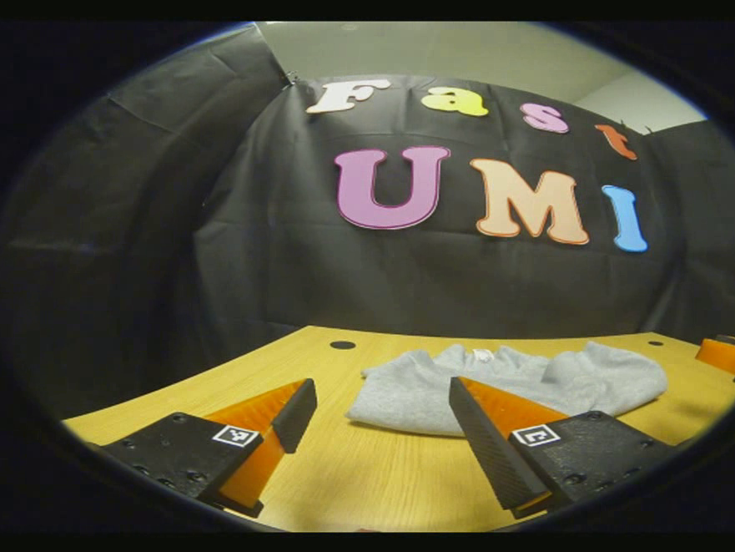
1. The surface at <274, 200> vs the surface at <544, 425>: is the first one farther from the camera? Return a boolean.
True
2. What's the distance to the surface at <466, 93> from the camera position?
Roughly 0.652 m
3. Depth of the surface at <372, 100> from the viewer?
Roughly 0.678 m
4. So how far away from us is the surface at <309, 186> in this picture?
Roughly 0.702 m
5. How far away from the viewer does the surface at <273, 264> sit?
Roughly 0.725 m
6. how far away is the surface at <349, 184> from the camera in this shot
Roughly 0.682 m
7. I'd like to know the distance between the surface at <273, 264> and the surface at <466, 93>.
Roughly 0.890 m
